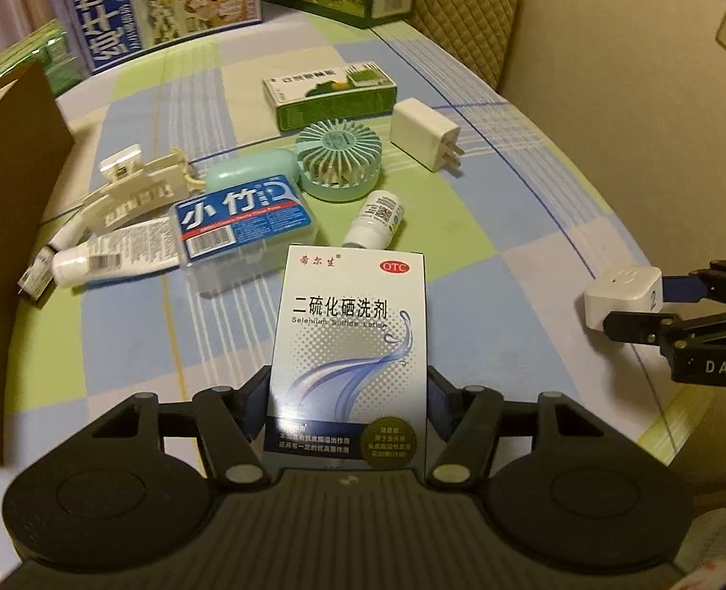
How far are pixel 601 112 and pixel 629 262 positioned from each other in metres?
0.61

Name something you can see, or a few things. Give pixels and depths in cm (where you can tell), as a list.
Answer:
- round mint-green handheld fan (339, 162): 22.4 cm
- green-and-white carton (330, 96): 26.6 cm
- blue-and-white lotion carton (351, 346): 13.4 cm
- white wall charger (424, 133): 24.8 cm
- blue-labelled clear plastic case (246, 227)
- small white bottle (375, 219): 20.9 cm

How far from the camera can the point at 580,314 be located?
0.728 ft

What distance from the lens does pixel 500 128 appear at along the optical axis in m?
0.32

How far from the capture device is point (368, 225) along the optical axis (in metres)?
0.21

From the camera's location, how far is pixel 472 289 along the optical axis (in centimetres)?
22.3

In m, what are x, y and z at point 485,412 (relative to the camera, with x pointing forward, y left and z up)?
(0.086, -0.032, -0.031)

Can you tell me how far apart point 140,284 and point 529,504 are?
0.783 ft

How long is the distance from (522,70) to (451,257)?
0.86m

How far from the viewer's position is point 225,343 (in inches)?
7.52

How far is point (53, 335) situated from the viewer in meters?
0.17

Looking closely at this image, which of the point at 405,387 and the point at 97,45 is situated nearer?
the point at 405,387

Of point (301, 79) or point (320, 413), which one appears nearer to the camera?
point (320, 413)

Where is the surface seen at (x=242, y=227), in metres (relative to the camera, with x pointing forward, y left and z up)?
(0.188, 0.068, 0.038)

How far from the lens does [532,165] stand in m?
0.29

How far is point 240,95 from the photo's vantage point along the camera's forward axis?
30.5cm

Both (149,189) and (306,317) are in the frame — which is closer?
(306,317)

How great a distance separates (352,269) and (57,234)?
23.5cm
